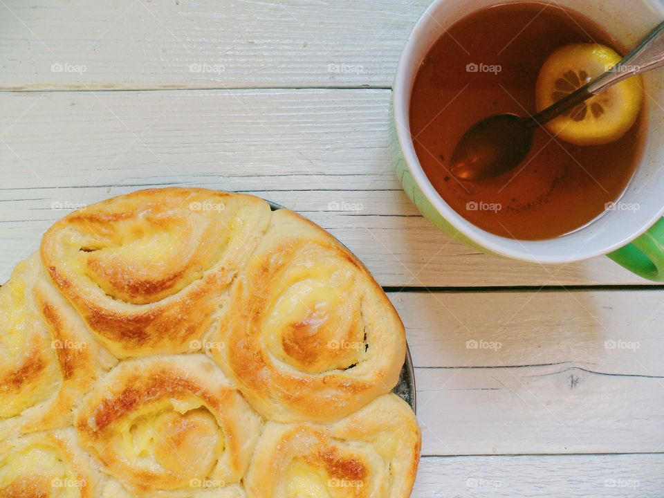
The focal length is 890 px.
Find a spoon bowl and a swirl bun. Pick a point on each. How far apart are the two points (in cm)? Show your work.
Spoon bowl: at (492, 147), depth ≈ 42.3 cm
Swirl bun: at (153, 263), depth ≈ 41.0 cm
Offset in the image plane ≈ 16.7 cm
Depth offset = 42.3 - 41.0 = 1.3 cm
Total distance = sqrt(offset in the image plane^2 + depth offset^2) = sqrt(16.7^2 + 1.3^2) = 16.8 cm
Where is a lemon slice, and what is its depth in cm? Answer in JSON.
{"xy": [596, 108], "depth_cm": 40.9}
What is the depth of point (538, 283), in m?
0.49
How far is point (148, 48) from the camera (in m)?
0.48
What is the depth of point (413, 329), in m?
0.49
